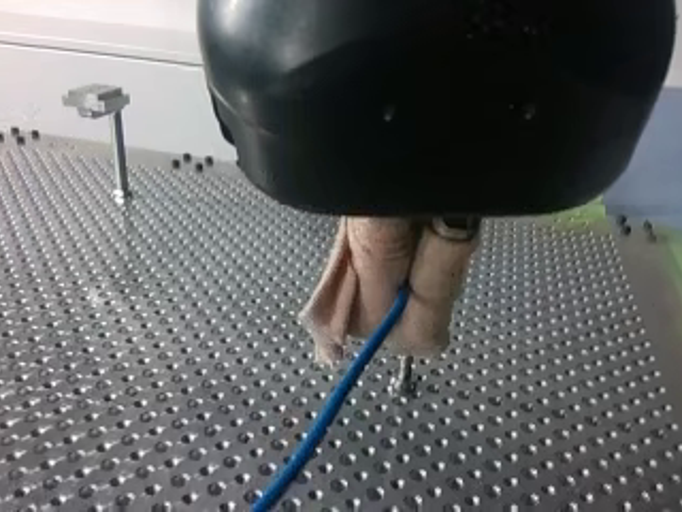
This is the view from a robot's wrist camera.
[request] Estimate depth: the bench seen at 65,353. Reply in plain English.
[reply] It's about 435 mm away.
[request] How distant is the surface at 67,129 from the bench seen at 65,353? Reply in plain English.
[reply] They're about 1024 mm apart.
[request] How far does the surface at 79,363 lie from the point of view of this shot? Reply in plain English.
[reply] About 424 mm.
[request] What's the camera's distance to the surface at 73,357? Reply in plain English.
[reply] It's about 430 mm away.
[request] Report the depth difference of the surface at 67,129 with respect to the surface at 15,357. Reply in plain English.
[reply] About 909 mm.
[request] What is the depth value of the surface at 273,376? Reply in plain English.
[reply] Maybe 425 mm.
[request] What is the Euclidean distance between the surface at 273,376 and the surface at 465,359? Reply in plain English.
[reply] Roughly 136 mm.
